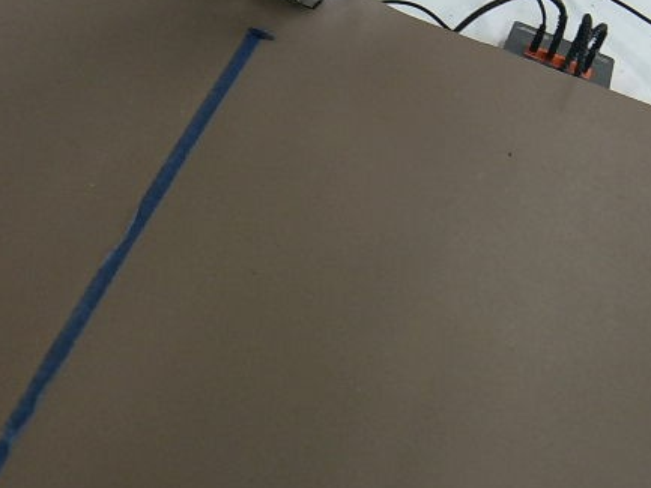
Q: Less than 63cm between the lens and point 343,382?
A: Yep
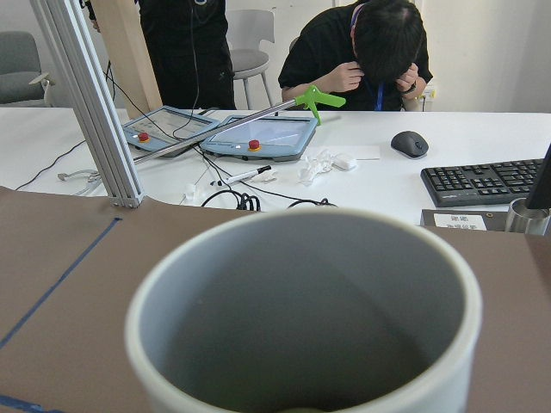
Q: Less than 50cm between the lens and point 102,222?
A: Nope
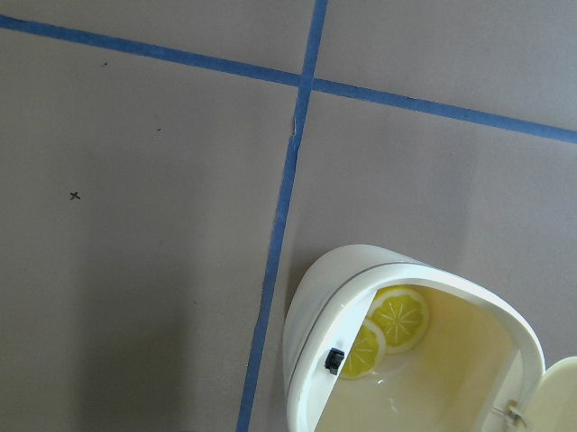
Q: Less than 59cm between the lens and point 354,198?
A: Yep
